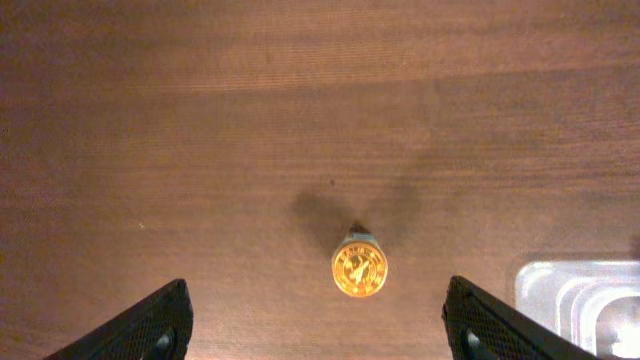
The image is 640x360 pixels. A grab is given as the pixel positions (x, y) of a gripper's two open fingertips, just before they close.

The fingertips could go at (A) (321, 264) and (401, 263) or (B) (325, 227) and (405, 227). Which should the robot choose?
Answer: A

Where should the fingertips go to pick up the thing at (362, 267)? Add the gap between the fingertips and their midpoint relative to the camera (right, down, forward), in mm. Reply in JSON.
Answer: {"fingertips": [[323, 252], [398, 268]], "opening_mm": 61, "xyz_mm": [31, 64, 261]}

